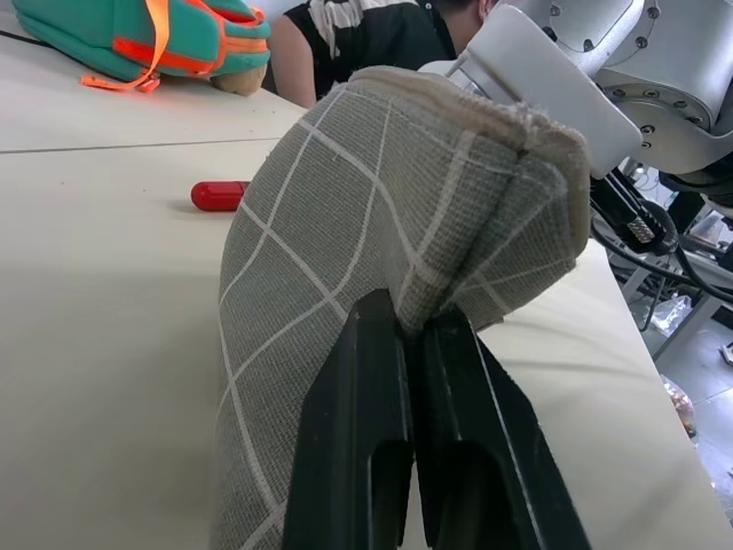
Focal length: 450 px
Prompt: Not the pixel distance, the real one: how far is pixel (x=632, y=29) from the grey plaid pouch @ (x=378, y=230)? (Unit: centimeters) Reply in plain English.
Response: Looks like 15.0 cm.

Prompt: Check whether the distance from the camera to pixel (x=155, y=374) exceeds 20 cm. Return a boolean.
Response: False

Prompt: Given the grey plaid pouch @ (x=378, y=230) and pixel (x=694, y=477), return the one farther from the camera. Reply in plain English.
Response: It's pixel (x=694, y=477).

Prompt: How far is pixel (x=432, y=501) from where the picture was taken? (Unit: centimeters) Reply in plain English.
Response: Close to 6.5 cm.

